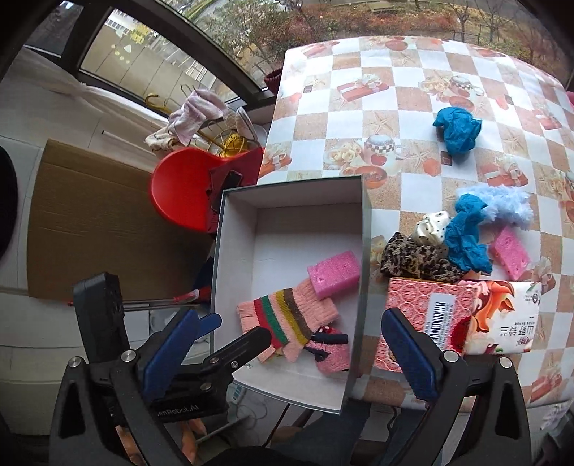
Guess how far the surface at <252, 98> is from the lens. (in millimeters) 966 mm
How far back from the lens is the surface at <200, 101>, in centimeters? 70.8 cm
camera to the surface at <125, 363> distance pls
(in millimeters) 57 mm
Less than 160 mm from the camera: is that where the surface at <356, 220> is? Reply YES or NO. NO
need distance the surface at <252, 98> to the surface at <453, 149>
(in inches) 39.4 in
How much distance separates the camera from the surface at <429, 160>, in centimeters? 28.1 cm
